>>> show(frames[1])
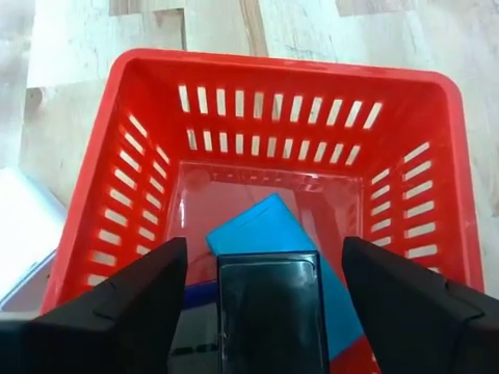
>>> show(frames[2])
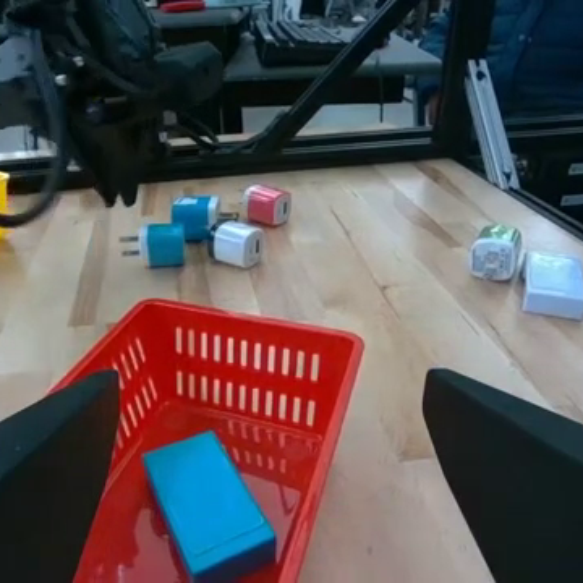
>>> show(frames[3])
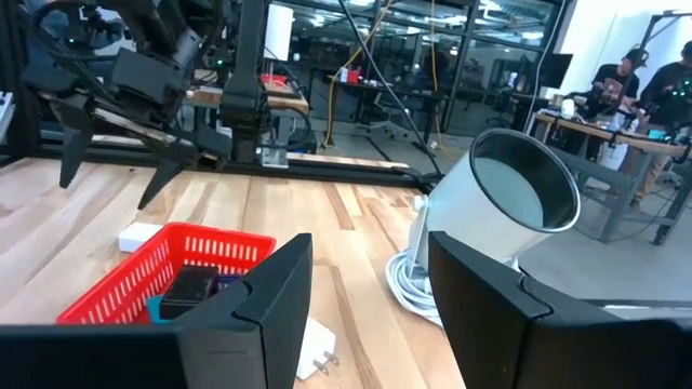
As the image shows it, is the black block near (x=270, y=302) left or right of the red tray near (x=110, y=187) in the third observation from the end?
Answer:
right
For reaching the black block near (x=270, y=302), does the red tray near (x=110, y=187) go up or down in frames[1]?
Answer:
down
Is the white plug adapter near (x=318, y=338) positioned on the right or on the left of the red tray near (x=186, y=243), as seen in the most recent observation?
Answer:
right
